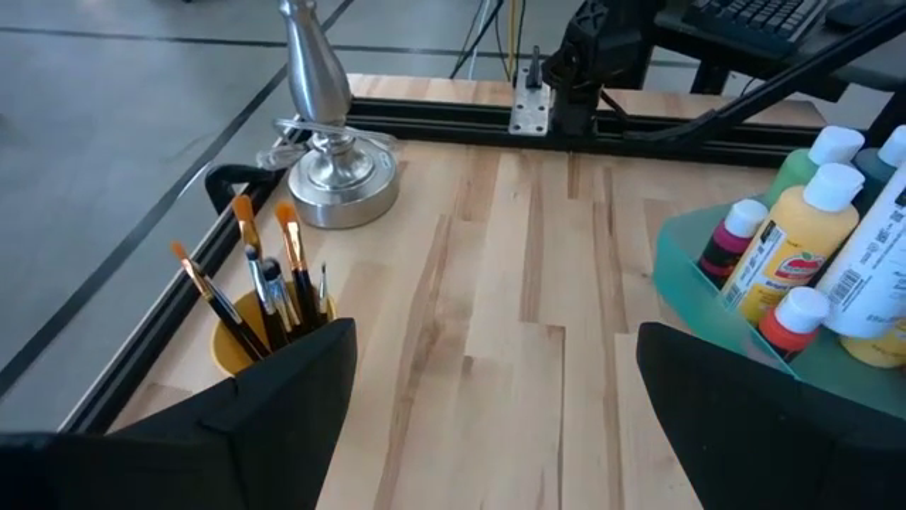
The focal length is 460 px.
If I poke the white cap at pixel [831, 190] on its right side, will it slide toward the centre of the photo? yes
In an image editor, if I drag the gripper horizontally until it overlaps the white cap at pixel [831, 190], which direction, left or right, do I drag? right
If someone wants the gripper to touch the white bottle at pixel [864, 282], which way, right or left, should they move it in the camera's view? right
